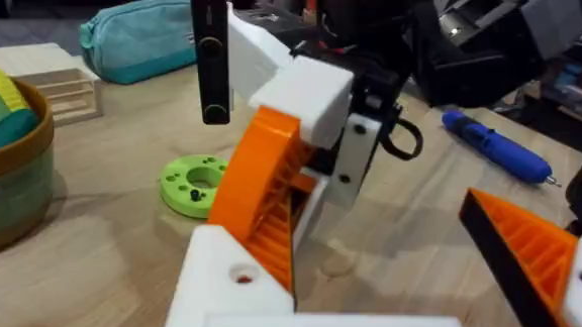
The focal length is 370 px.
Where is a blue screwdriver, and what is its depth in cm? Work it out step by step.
Location: (522, 162)
Edges: (495, 163), (508, 139)
Apparent span = √((508 - 495)² + (163 - 139)²) = 27 px
True span ≈ 4.6 cm
Distance = focal length × true span / apparent span = 370 × 4.6 / 27 = 63.0 cm
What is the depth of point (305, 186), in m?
0.229
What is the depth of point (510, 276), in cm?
13.3
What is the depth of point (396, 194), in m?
0.501
